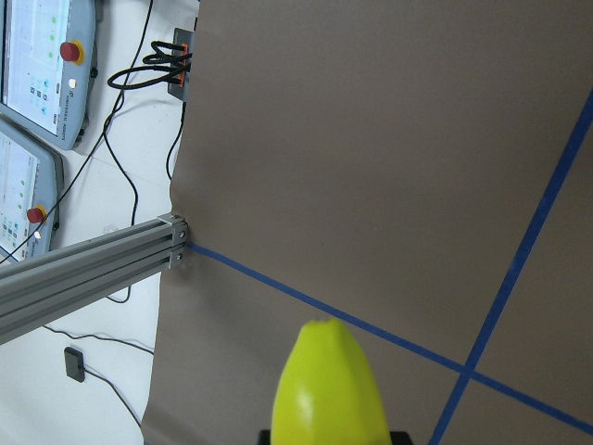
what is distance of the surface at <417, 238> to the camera about 430 millimetres
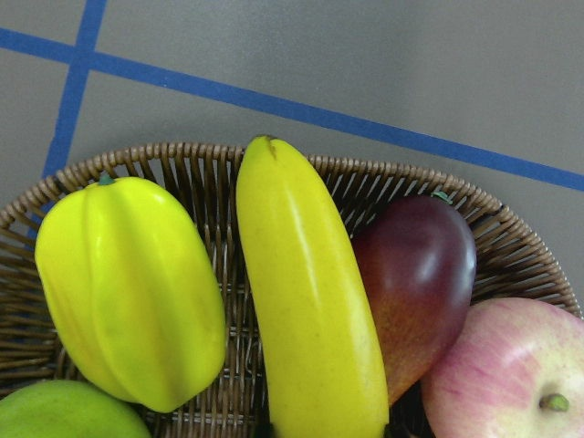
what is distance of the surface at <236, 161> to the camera about 192 millimetres
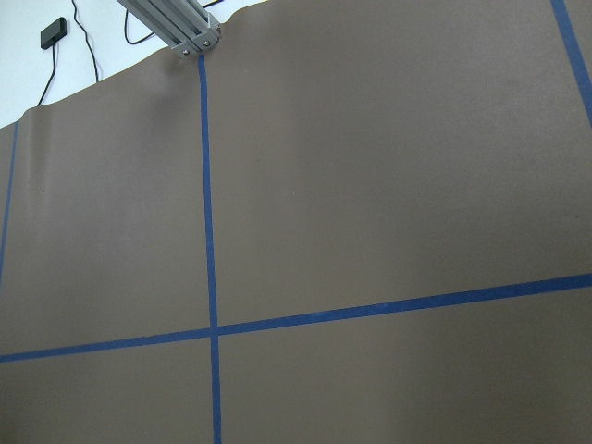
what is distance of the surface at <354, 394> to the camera about 390 millimetres
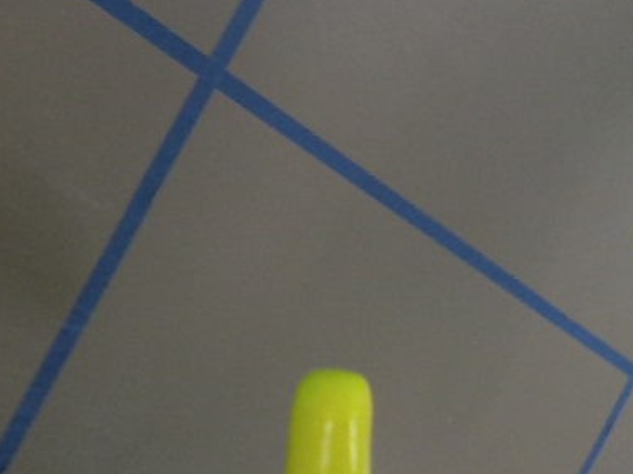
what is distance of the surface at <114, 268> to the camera about 355 millimetres
